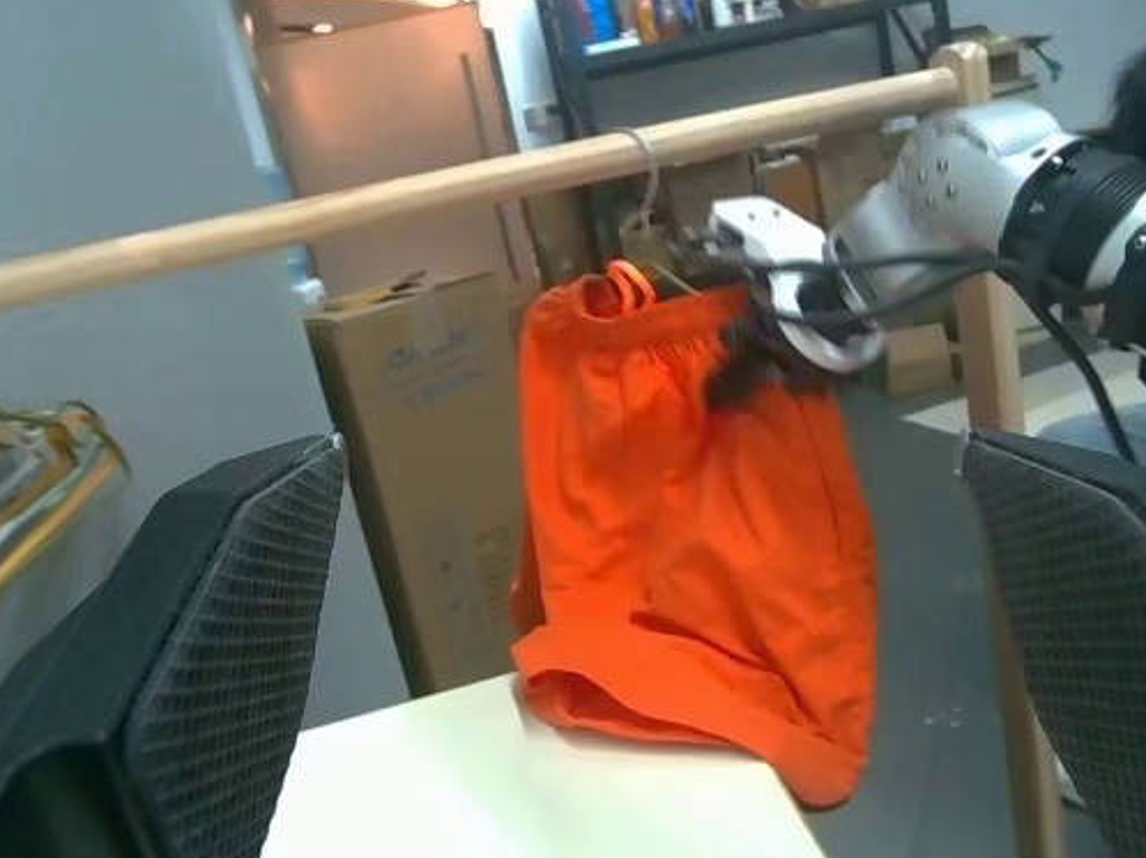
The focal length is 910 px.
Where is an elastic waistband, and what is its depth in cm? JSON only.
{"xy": [569, 309], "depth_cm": 50.9}
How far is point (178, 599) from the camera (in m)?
0.067
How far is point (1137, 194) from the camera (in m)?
0.314
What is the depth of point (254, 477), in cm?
8.2
